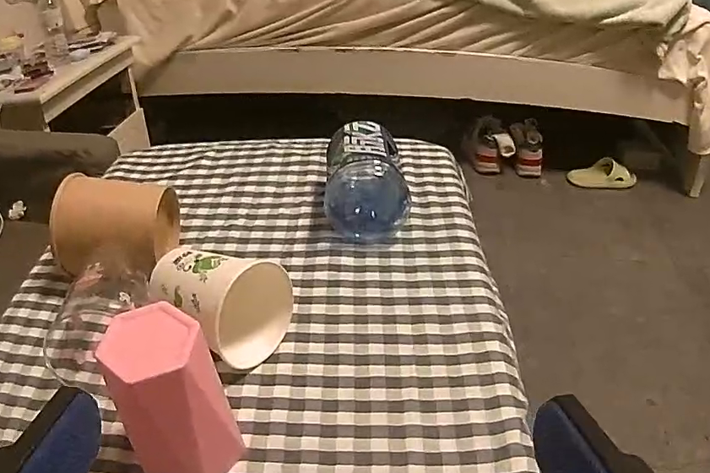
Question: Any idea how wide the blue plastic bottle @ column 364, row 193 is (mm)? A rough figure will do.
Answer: 64 millimetres

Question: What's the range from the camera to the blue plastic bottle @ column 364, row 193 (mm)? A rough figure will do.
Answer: 422 millimetres

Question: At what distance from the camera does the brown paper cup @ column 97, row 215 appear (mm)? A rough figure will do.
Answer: 366 millimetres

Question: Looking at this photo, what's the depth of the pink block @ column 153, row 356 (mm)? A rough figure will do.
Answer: 224 millimetres

